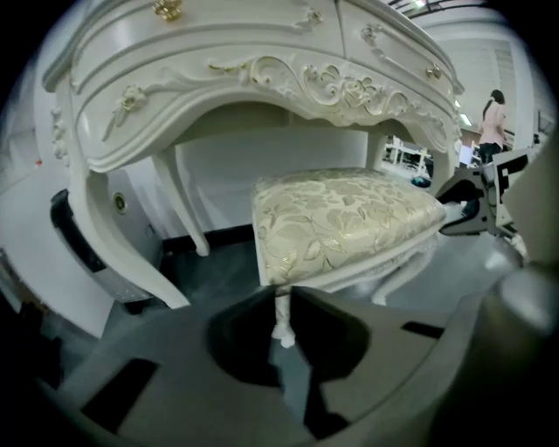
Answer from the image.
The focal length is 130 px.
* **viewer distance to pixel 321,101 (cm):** 11.9
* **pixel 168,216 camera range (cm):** 54.3
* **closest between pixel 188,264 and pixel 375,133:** pixel 375,133
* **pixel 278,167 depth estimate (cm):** 56.5
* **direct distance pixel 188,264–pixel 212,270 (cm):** 15.4
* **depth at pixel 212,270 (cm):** 55.8
